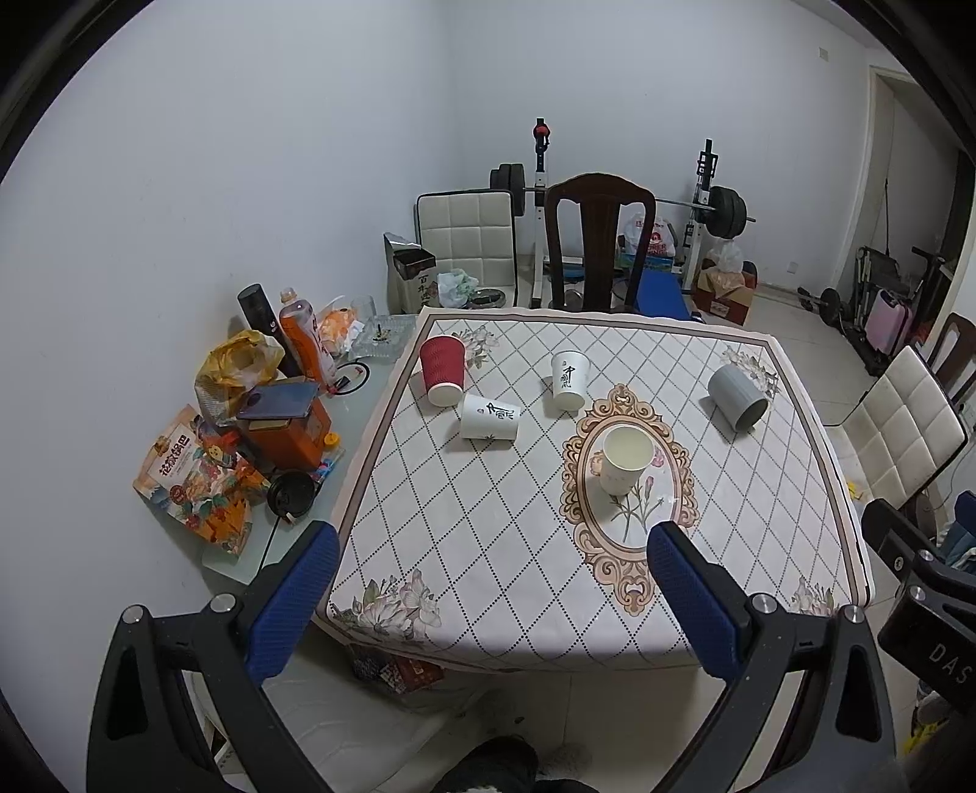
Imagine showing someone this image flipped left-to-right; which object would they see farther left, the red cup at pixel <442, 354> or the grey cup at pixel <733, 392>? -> The grey cup.
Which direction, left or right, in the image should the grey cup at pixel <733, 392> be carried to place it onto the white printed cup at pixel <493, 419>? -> Left.
